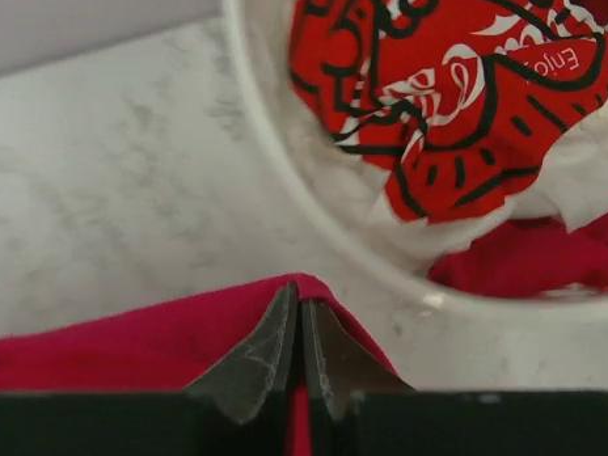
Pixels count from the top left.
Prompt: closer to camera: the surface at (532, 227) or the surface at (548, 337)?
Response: The surface at (532, 227) is in front.

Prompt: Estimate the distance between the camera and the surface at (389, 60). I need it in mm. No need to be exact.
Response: 333 mm.

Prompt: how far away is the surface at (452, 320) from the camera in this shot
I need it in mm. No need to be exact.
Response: 435 mm from the camera.

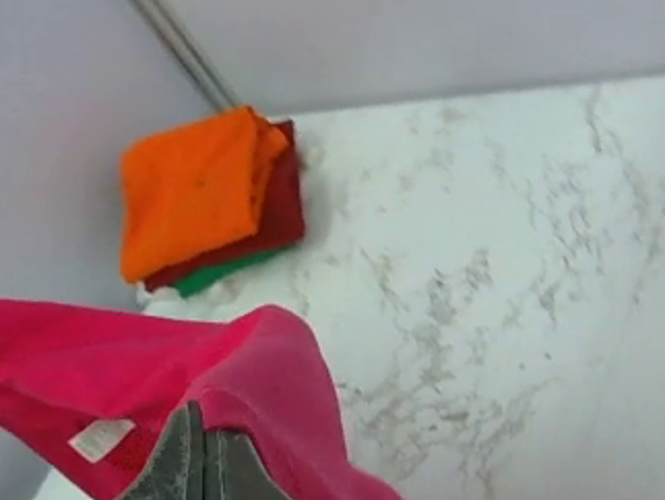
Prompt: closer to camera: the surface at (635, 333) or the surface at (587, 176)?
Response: The surface at (635, 333) is in front.

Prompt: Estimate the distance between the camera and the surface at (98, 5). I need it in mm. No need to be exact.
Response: 1018 mm.

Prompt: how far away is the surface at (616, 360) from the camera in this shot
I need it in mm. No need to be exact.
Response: 680 mm from the camera.

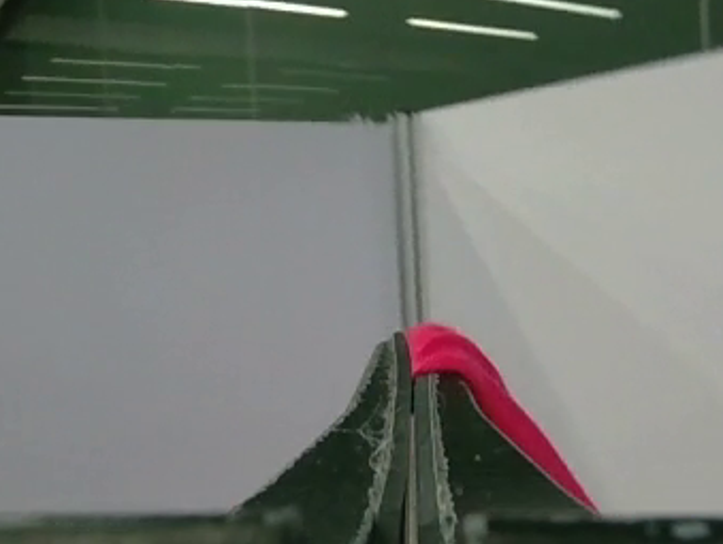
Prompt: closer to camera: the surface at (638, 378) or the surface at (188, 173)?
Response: The surface at (638, 378) is in front.

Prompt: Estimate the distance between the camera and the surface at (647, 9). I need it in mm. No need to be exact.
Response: 855 mm.

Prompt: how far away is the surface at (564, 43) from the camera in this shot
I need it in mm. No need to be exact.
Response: 977 mm from the camera.

